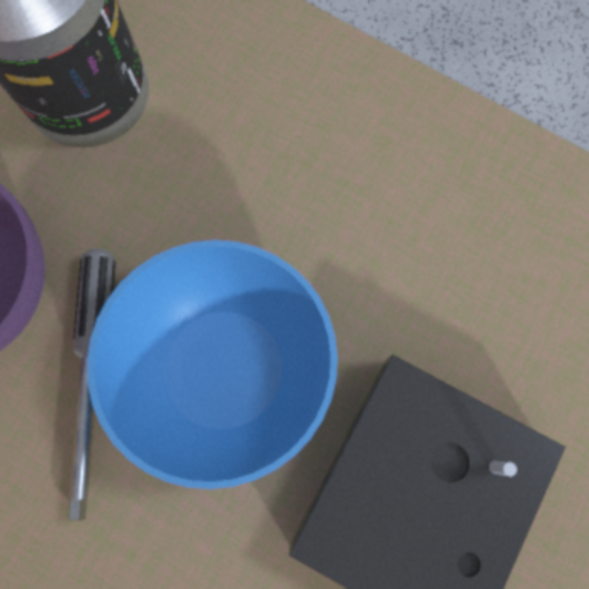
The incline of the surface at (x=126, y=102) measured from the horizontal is 90°.
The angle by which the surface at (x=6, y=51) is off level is 90°.
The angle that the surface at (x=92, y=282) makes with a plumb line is 84°.
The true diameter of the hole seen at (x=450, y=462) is 1.8 cm.
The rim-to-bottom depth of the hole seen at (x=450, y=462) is 0.4 cm.
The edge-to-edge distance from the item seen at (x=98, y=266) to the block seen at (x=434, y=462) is 9.8 cm.
